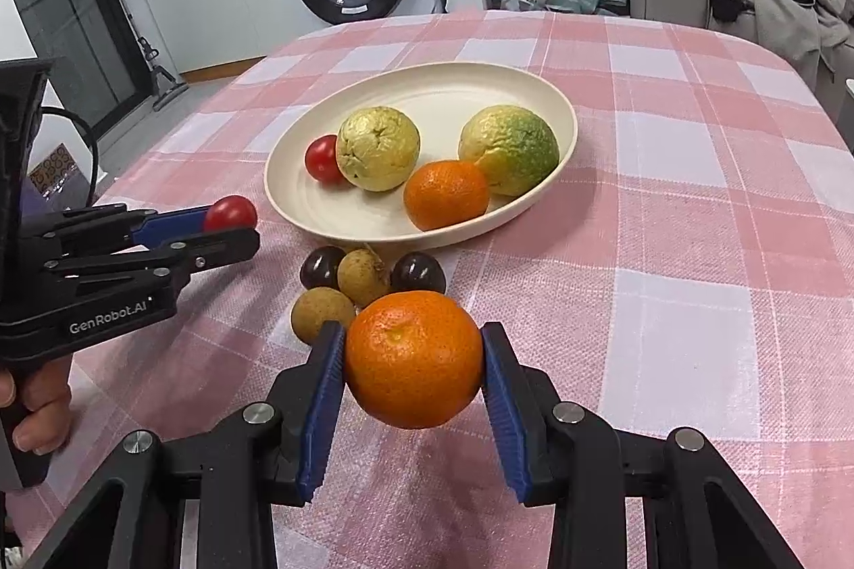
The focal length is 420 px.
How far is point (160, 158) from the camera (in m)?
0.38
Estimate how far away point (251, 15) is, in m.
1.64
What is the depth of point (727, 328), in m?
0.14
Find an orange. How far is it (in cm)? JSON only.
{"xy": [414, 359], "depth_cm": 10.1}
